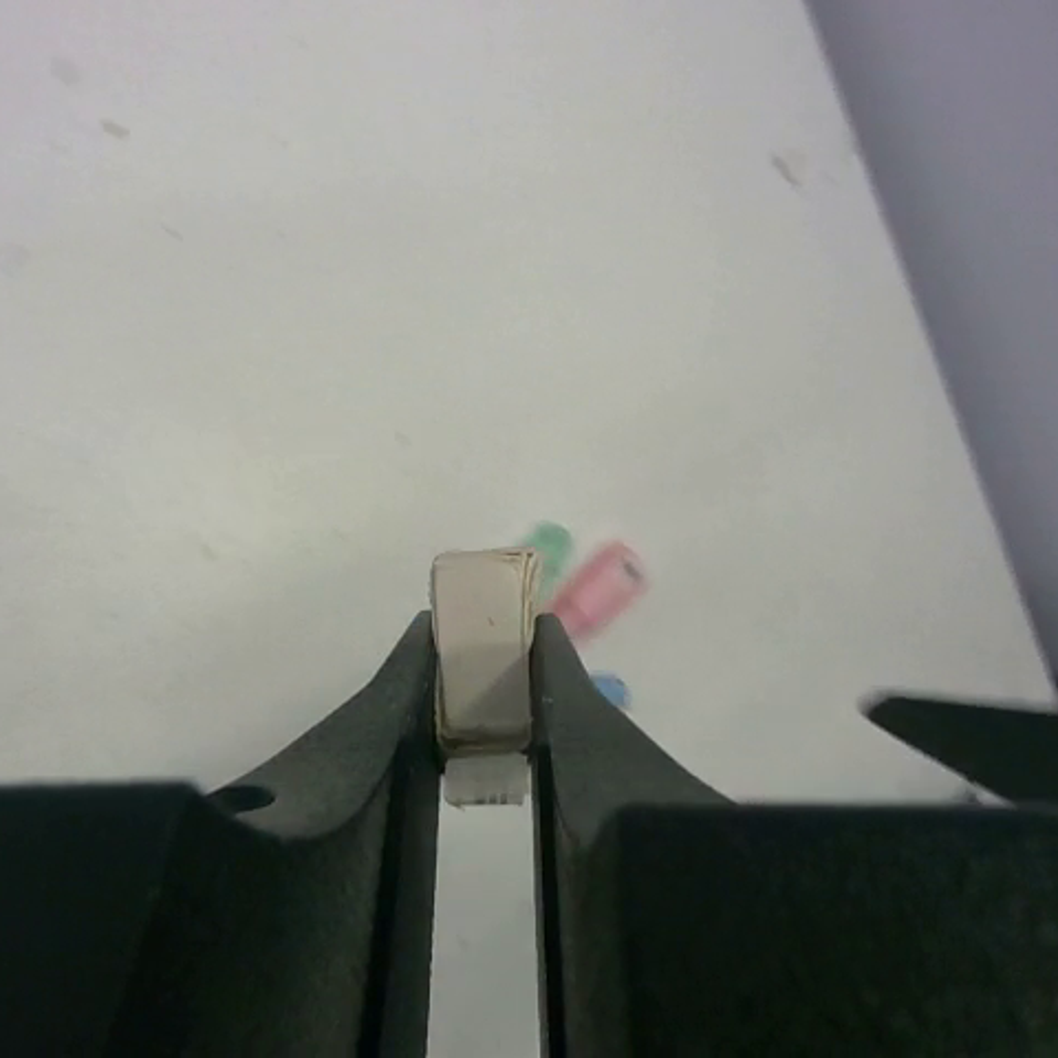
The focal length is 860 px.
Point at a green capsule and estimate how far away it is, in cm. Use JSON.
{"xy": [558, 545], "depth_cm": 42.8}
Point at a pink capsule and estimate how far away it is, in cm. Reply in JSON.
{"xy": [609, 583], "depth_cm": 43.1}
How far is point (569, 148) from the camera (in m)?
0.488
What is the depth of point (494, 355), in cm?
43.4
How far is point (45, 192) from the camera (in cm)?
33.4
